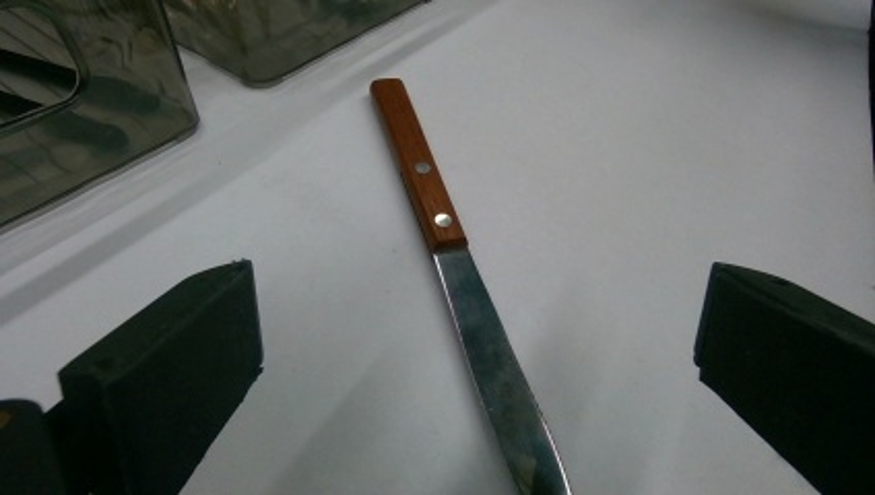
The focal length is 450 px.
What gripper opening do I need for the wooden handle? No need to be exact.
Around 14 mm across.
Give the depth of the wooden handle relative to the camera. No need to be exact.
167 mm from the camera.
What's the z-distance of the knife from the camera? No need to be exact.
It's 123 mm away.
